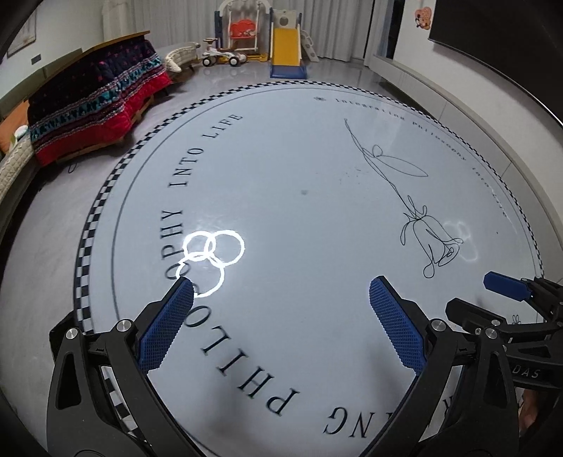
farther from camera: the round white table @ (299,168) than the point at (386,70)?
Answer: Nope.
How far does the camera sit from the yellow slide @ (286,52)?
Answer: 192 cm.
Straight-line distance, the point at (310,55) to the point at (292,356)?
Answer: 332 cm.
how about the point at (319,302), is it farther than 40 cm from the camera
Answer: Nope.
